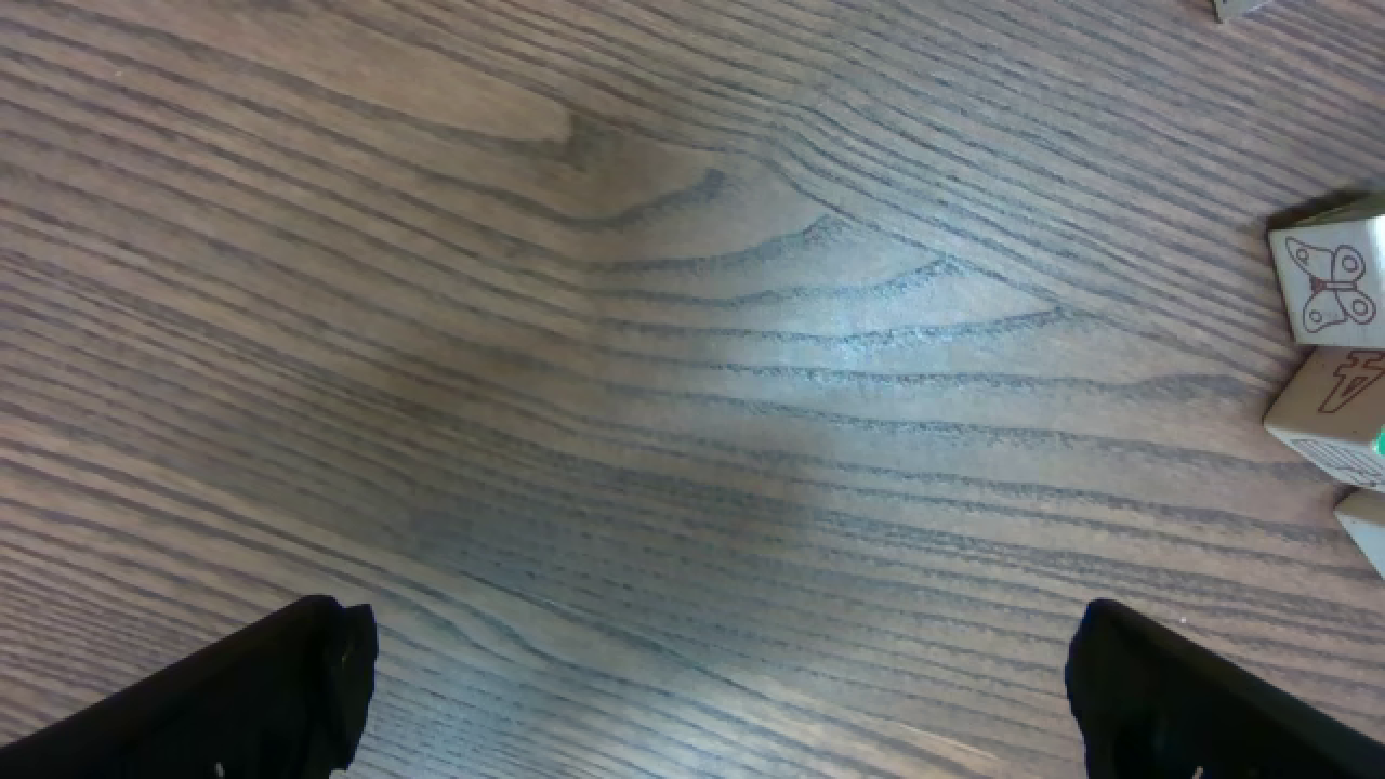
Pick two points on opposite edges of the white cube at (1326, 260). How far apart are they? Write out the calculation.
Physical span ≈ 3.2 cm
Endpoints: (1326, 213), (1326, 345)
Span in pixels = 345 − 213 = 132 px
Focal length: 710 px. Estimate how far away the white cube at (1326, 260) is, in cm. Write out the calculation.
Depth = focal length × physical span ÷ span in pixels = 710 × 3.2 ÷ 132 = 17.2 cm
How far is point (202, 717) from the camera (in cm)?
6.7
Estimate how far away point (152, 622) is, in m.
0.186
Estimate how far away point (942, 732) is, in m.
0.192
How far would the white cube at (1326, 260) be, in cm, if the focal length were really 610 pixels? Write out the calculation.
Depth = focal length × physical span ÷ span in pixels = 610 × 3.2 ÷ 132 = 14.8 cm
